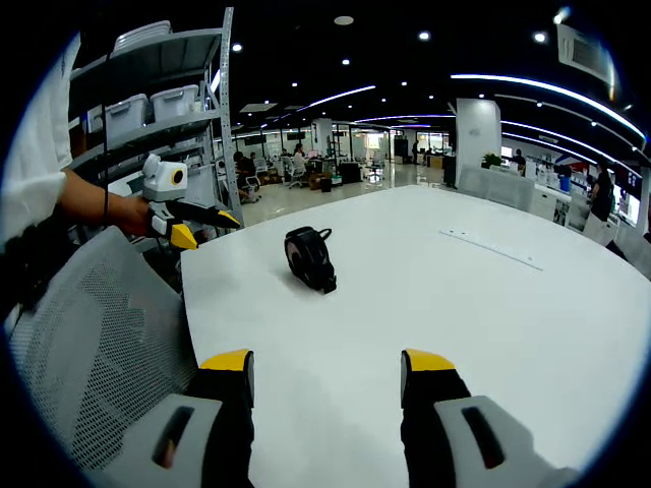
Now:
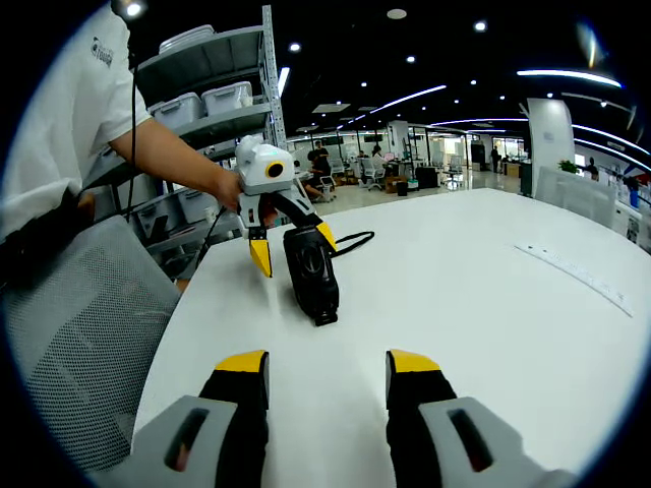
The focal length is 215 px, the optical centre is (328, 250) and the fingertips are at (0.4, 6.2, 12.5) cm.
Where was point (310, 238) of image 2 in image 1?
[313, 237]
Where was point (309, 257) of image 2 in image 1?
[319, 249]
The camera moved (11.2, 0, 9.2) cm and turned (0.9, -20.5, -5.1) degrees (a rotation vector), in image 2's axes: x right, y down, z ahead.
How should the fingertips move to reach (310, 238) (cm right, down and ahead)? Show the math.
In image 1: (313, 237)
Lens distortion: small
Corrected for the turn = (313, 237) rotated by (-0.9, 20.5, 5.1) degrees = (393, 242)
Shift in x = 393 - 310 = 83 px
Pixels from centre = 393 - 328 = 65 px
Depth = (focal length * move right - pixels from centre * move ahead) / shift = (215 * 11.2 - 65 * 9.2) / 83 = (2408 - 598) / 83 = 1810 / 83 = 21.8 cm
Right of the camera = (x - centre x) * depth / focal length = (310 - 328) * 21.8 / 215 = -1.8 cm
Down from the camera = (y - centre y) * depth / focal length = (238 - 250) * 21.8 / 215 = -1.2 cm
From the fingertips = (right, down, depth) - fingertips = (-1.8, -1.2, 21.8) - (0.4, 6.2, 12.5) = (-2.2, -7.4, 9.3) cm
Would the fingertips close on that exact spot? no
